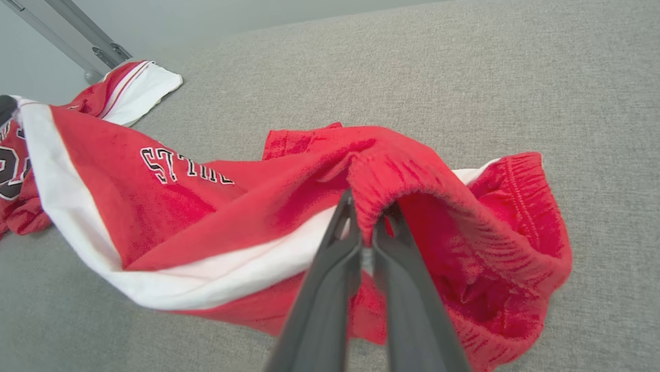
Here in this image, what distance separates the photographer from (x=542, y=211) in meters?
0.162

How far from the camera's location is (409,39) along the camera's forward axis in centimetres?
32.3

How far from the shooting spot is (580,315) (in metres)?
0.167

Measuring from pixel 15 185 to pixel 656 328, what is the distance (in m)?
0.548

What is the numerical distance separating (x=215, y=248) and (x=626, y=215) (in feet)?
0.737

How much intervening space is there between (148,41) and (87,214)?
0.936 meters

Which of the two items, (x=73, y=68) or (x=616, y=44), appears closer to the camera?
(x=616, y=44)

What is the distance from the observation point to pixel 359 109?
0.291m

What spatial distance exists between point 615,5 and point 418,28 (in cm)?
17.5

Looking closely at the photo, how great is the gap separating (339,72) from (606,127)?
0.229m

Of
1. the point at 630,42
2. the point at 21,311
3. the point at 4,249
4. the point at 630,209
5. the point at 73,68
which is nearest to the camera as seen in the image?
the point at 630,209

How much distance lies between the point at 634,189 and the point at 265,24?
0.776 meters

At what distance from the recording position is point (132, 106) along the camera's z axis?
0.428 metres

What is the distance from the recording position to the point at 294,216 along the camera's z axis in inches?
5.52

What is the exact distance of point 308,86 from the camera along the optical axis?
33.4cm

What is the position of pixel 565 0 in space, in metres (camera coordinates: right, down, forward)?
(0.222, -0.175, 0.282)

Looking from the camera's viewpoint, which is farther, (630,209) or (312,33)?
(312,33)

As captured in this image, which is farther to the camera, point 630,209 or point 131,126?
point 131,126

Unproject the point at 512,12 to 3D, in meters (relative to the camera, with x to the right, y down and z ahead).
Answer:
(0.177, -0.169, 0.299)

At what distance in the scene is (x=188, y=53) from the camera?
19.20 inches

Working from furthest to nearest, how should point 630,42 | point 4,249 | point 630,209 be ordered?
point 4,249, point 630,42, point 630,209

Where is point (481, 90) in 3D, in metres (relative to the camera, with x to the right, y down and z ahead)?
(0.123, -0.077, 0.255)

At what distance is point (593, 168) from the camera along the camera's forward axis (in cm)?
19.6
